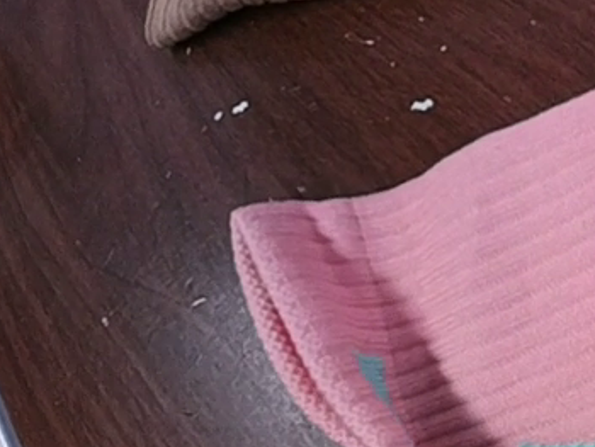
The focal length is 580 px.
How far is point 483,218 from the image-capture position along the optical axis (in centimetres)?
10.6

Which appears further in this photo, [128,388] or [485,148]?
[128,388]

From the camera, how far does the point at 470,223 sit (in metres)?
0.11

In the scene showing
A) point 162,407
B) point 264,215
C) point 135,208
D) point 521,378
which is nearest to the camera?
point 521,378

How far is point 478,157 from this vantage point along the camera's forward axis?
0.11 metres

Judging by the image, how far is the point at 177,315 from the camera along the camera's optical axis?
144 millimetres

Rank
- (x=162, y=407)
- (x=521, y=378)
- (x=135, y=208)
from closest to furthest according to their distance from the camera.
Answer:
(x=521, y=378)
(x=162, y=407)
(x=135, y=208)

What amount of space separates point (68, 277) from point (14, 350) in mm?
36

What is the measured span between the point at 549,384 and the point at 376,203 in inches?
2.02

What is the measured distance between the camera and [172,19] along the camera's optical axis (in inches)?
6.13

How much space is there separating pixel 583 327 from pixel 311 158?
0.239ft

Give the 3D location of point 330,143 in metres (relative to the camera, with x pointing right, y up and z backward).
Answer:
(0.008, 0.019, -0.135)

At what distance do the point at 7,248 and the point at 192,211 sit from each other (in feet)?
0.28

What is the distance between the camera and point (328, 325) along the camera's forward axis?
0.330ft

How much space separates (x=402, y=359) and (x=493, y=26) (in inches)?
3.05

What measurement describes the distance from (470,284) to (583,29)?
63mm

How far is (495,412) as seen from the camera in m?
0.09

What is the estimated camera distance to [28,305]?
0.17 meters

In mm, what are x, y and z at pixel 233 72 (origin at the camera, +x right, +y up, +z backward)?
(-18, 42, -156)

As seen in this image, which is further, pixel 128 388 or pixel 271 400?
pixel 128 388

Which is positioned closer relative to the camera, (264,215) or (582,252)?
(582,252)

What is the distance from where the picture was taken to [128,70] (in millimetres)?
180

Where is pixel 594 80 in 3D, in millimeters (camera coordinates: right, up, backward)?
(62, 30, -107)
